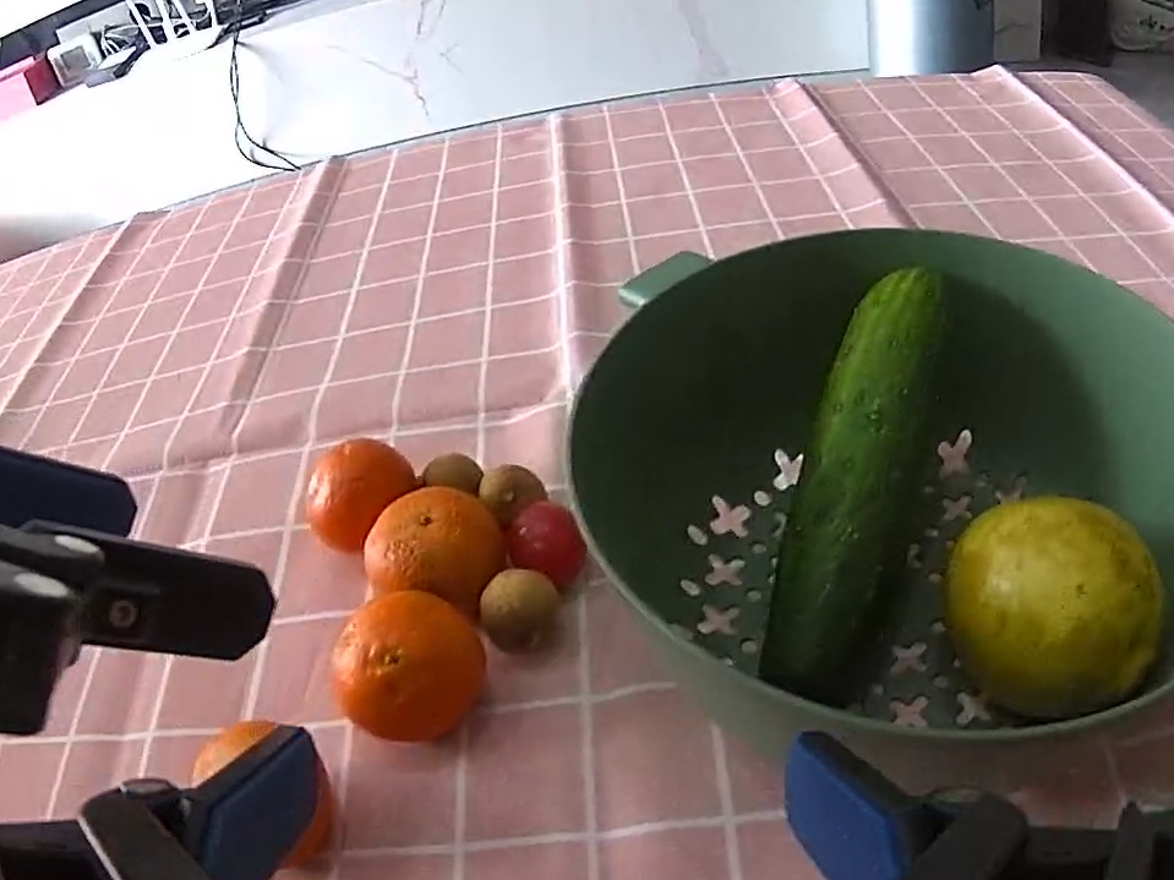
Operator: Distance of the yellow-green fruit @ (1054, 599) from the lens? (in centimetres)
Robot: 20.7 centimetres
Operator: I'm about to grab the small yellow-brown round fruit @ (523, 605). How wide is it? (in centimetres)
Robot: 2.5 centimetres
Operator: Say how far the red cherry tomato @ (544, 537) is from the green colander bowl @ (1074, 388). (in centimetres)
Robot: 18.9 centimetres
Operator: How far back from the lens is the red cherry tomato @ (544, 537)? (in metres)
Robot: 0.302 metres
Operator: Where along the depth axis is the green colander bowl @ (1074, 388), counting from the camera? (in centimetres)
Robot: 27.4 centimetres
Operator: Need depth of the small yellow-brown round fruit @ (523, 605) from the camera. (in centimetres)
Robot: 28.3 centimetres
